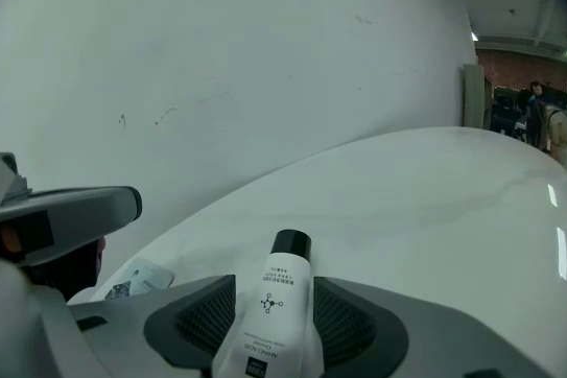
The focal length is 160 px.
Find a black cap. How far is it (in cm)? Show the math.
Location: (290, 241)
Edge pixels: (275, 240), (310, 246)
Apparent span = sqrt((310 - 275)**2 + (246 - 240)**2) = 36 px
True span ~ 2.6 cm
Distance from the camera = focal length * true span / apparent span = 160 * 2.6 / 36 = 11.6 cm
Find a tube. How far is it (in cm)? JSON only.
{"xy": [276, 337], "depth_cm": 7.3}
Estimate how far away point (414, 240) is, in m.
0.115
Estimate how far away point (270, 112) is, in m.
0.284
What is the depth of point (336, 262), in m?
0.127
